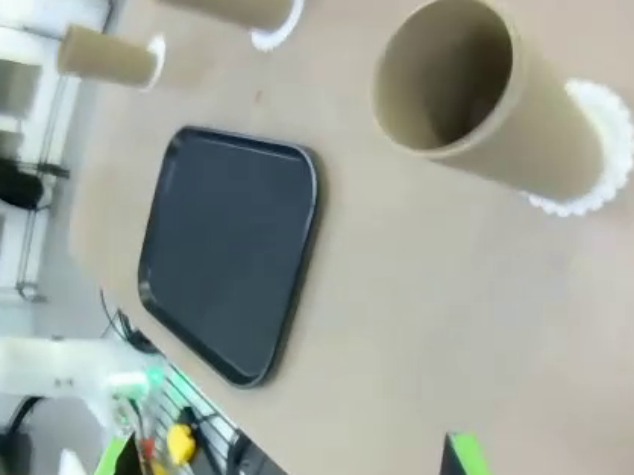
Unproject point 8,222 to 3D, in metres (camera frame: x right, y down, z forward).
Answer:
(-2.418, -0.168, 3.854)

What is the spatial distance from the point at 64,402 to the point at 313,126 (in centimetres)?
358.1

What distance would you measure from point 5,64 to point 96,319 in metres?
2.11

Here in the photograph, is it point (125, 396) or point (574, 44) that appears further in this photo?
point (125, 396)

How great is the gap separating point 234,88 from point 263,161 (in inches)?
5.30

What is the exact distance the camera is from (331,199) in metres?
0.52

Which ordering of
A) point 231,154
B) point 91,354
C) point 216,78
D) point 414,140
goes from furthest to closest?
point 91,354 → point 216,78 → point 231,154 → point 414,140

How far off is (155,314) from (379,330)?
379 millimetres

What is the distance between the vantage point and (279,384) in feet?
1.75

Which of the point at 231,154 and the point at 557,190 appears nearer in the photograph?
the point at 557,190

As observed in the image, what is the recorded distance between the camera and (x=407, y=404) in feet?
1.38

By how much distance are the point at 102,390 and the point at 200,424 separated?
230 mm

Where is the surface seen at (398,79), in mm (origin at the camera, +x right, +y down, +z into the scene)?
(44, -85, 286)

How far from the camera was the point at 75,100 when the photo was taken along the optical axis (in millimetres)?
3946

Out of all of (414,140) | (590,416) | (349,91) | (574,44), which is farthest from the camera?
(349,91)

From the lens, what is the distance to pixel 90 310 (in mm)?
3158

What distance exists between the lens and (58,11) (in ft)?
11.55

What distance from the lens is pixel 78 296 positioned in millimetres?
3348

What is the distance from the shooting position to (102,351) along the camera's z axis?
98.8 centimetres

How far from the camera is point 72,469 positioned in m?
1.18

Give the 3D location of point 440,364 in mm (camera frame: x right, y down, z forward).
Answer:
(96, 96, 407)

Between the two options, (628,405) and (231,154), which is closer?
(628,405)

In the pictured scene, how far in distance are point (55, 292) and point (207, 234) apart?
3559 mm
